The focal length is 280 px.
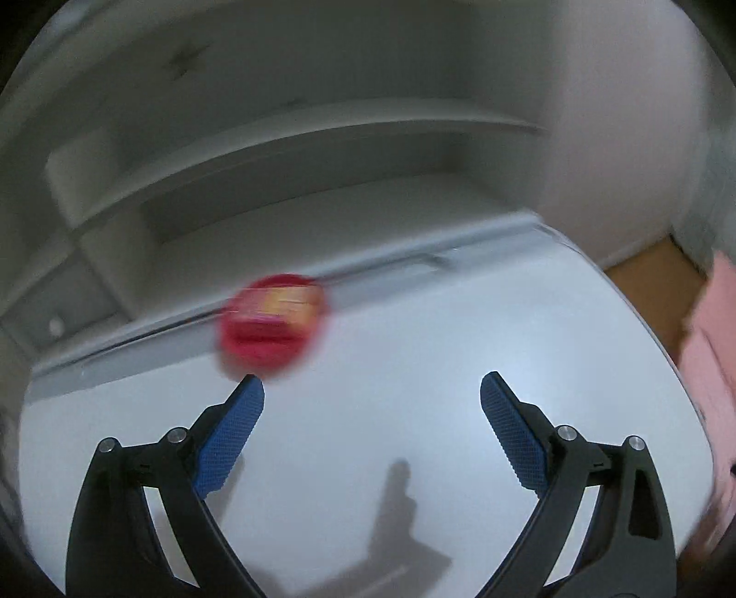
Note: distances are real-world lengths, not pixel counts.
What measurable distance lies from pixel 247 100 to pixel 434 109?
220 millimetres

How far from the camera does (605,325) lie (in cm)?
19.6

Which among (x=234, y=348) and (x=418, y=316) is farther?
(x=418, y=316)

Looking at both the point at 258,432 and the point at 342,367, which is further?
the point at 342,367

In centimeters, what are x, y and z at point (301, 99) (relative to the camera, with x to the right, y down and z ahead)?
(-8.4, -24.9, 28.1)

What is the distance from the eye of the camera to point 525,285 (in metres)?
0.234

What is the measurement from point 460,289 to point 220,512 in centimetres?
24.8

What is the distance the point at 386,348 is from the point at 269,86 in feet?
1.066

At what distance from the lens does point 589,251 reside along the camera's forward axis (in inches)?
35.16

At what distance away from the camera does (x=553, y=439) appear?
6.4cm

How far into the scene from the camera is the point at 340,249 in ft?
0.895

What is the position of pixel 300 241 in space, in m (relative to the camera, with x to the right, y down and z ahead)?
(-0.073, -0.061, 0.287)

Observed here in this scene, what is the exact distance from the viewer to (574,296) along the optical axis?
0.725ft

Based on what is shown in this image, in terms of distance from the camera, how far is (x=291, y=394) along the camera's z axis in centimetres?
17.8

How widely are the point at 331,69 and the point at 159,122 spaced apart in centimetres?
22.5

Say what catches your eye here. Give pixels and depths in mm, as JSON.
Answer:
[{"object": "white table", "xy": [414, 368], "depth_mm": 188}]

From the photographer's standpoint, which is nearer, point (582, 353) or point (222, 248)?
point (582, 353)

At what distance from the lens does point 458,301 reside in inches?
8.88
